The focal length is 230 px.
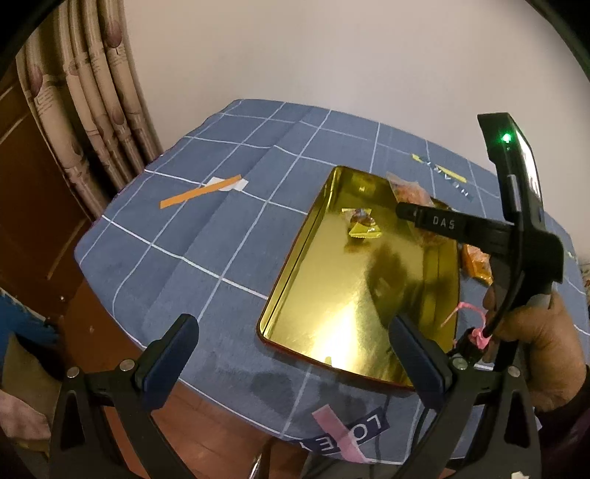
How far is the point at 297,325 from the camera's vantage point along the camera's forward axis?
0.219 meters

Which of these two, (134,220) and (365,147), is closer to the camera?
(134,220)

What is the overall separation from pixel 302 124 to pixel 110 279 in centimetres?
46.0

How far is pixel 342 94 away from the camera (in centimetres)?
44.4

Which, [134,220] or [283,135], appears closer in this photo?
[134,220]

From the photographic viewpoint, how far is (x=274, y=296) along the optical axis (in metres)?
0.192

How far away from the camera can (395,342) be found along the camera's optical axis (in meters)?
0.094

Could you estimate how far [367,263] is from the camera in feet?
0.847

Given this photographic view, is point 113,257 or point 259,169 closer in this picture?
point 113,257

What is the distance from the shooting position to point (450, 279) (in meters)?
0.208

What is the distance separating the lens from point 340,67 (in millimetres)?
386

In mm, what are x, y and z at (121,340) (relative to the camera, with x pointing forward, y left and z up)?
(663, 690, -360)

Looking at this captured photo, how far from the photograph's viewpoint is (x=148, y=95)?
59.7 cm

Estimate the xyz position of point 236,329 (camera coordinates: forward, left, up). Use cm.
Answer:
(21.5, 5.8, -8.0)

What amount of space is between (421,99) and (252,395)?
1.999 ft

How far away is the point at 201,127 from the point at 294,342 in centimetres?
49.6

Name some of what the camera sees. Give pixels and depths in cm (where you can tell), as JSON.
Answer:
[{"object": "curtain", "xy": [89, 103]}, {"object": "gold tin tray", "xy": [306, 254], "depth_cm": 26.1}, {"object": "orange packet", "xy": [476, 262], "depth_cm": 23.4}, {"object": "wooden door", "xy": [30, 221]}]

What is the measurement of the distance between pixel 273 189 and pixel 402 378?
0.960ft
